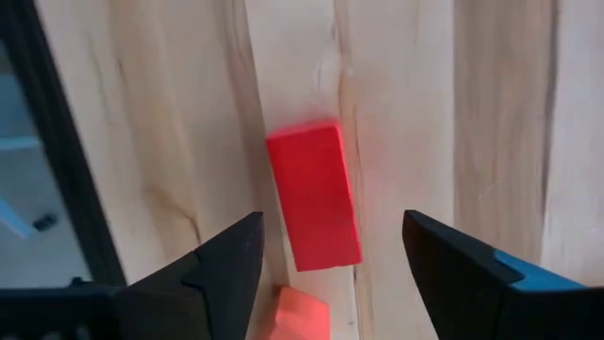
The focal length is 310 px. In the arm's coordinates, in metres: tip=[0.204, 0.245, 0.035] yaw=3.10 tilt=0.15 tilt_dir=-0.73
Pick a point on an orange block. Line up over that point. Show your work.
Orange block: pixel (302, 316)
Going straight down, the gripper lands at: (337, 203)
Gap right in the picture ≈ -0.016 m
Gap up in the picture ≈ -0.070 m
Picture right, in the arm's axes = (cos(yaw), sin(yaw)) = (cos(3.10), sin(3.10)) = (-0.999, 0.042)
Picture up, in the arm's axes = (-sin(yaw), cos(yaw)) = (-0.042, -0.999)
Move = gap right × picture right + gap up × picture up = -0.016 × (-0.999, 0.042) + (-0.070) × (-0.042, -0.999) = (0.019, 0.069) m
Goal = tip + move = (0.204, 0.245) + (0.019, 0.069) = (0.223, 0.314) m
Distance to move = √(0.019² + 0.069²) = 0.072 m
Lined up already (within 0.02 m)? 0.072 ≥ 0.02, so no
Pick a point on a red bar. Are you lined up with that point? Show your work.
Red bar: pixel (313, 193)
Going straight down, the gripper lands at: (337, 203)
Gap right in the picture ≈ -0.009 m
Gap up in the picture ≈ 0.005 m
Picture right, in the arm's axes = (cos(yaw), sin(yaw)) = (cos(3.10), sin(3.10)) = (-0.999, 0.042)
Picture up, in the arm's axes = (-sin(yaw), cos(yaw)) = (-0.042, -0.999)
Move = gap right × picture right + gap up × picture up = -0.009 × (-0.999, 0.042) + 0.005 × (-0.042, -0.999) = (0.009, -0.005) m
Goal = tip + move = (0.204, 0.245) + (0.009, -0.005) = (0.213, 0.240) m
Distance to move = √(0.009² + (-0.005)²) = 0.010 m
Lined up (within 0.02 m)? 0.010 < 0.02, so yes
